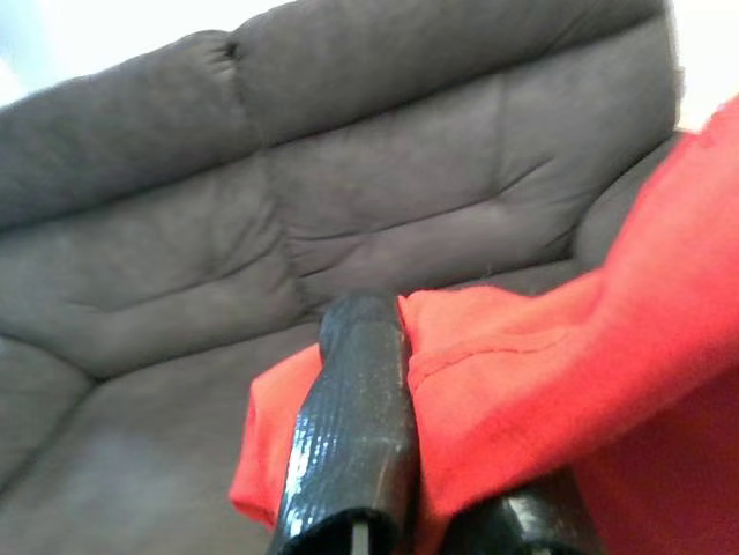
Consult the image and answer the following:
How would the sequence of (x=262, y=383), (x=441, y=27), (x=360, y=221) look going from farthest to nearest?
(x=360, y=221), (x=441, y=27), (x=262, y=383)

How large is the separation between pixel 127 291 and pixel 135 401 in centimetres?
20.9

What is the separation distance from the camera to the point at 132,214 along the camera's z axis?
2.832 feet

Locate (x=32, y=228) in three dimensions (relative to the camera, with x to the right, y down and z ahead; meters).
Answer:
(-0.648, -0.086, 0.889)

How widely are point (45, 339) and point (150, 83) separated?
529 mm

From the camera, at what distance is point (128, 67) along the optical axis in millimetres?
776

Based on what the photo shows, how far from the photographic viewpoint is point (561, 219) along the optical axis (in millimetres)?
768

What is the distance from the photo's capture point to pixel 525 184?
0.764 metres

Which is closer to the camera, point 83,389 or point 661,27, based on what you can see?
point 661,27

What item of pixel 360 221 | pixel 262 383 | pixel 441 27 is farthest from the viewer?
pixel 360 221

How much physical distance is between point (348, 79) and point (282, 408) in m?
0.727

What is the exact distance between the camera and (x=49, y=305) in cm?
88.5

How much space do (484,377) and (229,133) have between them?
0.833 meters

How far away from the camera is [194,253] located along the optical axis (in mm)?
859

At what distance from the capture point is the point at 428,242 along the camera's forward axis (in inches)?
31.52

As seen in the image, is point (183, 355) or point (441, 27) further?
point (183, 355)

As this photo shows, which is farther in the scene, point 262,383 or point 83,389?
point 83,389

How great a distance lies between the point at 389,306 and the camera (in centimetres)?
8.5

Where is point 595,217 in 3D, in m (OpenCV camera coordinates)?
(0.357, -0.088, 0.742)

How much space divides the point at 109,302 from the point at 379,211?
21.28 inches

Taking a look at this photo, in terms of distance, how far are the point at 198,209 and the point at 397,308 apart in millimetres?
838

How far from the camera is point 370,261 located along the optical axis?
0.827 m

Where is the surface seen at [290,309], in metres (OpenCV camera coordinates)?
(-0.153, 0.067, 0.875)
